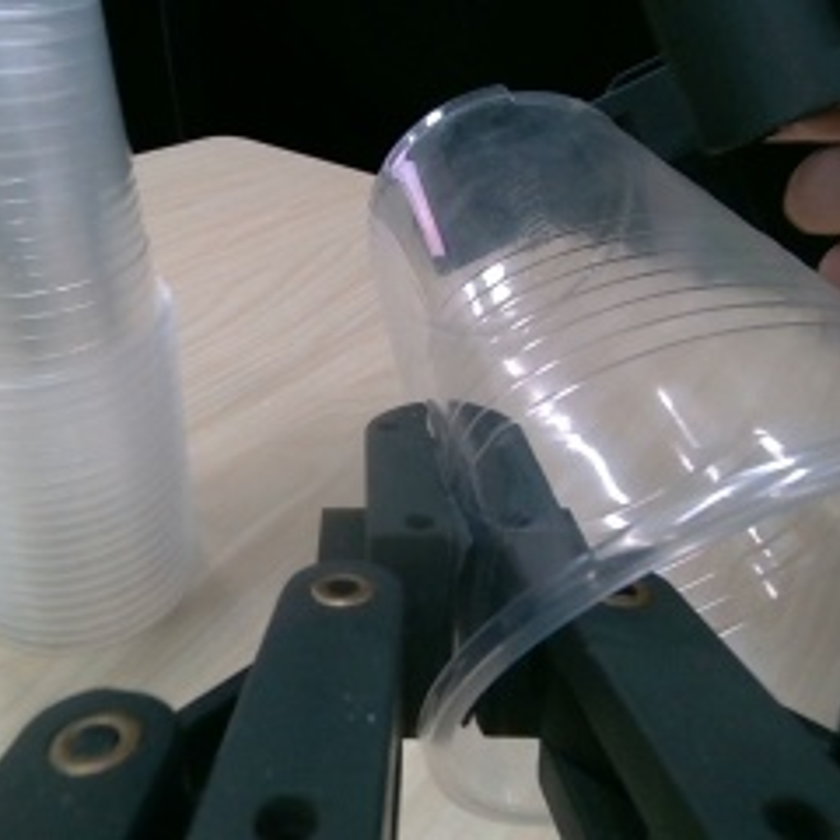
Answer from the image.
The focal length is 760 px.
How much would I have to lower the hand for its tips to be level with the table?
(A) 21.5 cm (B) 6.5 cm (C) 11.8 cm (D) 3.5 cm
C

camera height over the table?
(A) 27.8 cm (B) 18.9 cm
B

